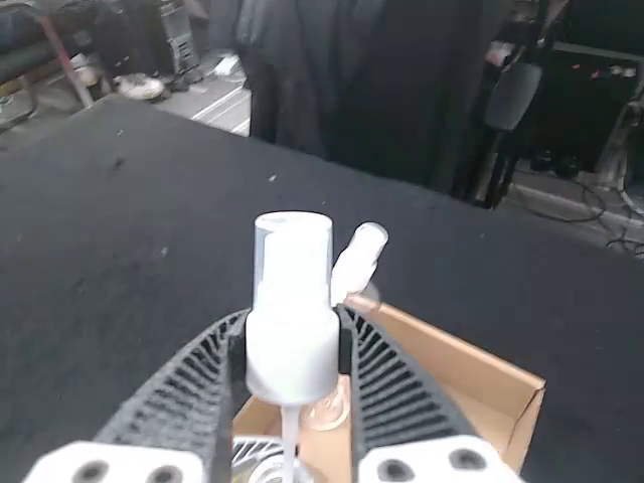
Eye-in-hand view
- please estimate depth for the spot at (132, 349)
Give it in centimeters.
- 36.3 cm
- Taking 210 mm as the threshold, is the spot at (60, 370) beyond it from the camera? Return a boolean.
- true
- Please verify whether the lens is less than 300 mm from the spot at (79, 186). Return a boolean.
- false
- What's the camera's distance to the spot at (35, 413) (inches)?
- 13.1 in
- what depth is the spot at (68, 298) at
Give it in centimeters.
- 40.0 cm
